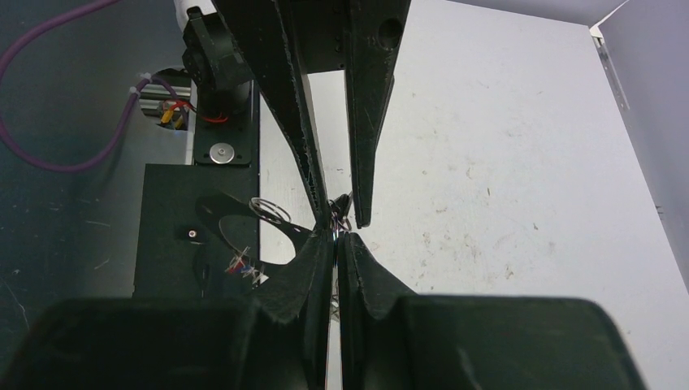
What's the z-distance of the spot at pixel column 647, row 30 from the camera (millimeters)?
I'd estimate 695 mm.
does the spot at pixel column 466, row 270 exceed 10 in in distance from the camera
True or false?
True
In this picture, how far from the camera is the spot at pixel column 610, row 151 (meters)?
Close to 0.656 m.
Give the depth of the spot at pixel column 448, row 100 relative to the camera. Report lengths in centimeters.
It's 59.0 cm away.
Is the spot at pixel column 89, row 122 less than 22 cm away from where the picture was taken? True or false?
False
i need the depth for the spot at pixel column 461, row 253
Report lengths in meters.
That's 0.498 m.
